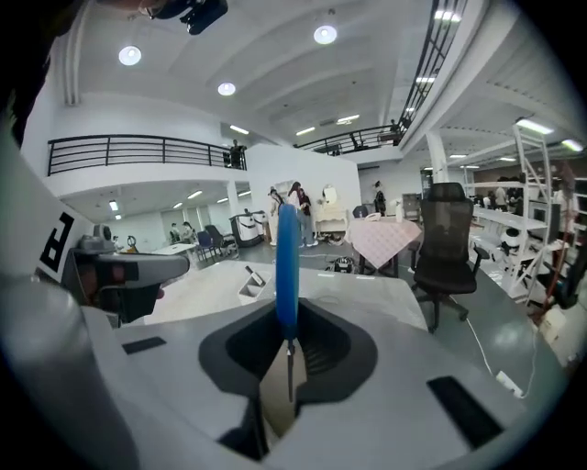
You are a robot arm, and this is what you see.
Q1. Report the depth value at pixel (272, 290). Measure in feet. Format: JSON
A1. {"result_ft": 1.6}

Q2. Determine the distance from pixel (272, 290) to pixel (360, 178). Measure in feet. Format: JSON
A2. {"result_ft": 18.5}

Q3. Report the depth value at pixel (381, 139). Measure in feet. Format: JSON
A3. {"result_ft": 12.6}

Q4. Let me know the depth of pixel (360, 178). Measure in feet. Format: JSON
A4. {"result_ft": 16.0}

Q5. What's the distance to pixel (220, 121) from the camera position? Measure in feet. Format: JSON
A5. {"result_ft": 13.1}

